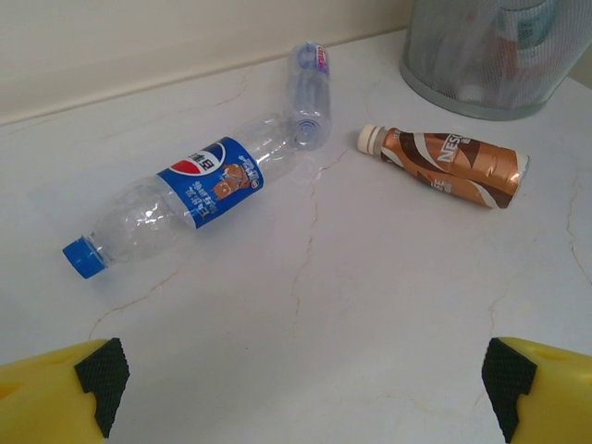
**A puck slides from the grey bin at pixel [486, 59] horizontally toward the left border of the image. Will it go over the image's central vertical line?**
yes

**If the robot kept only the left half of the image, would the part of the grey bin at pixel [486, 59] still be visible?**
no

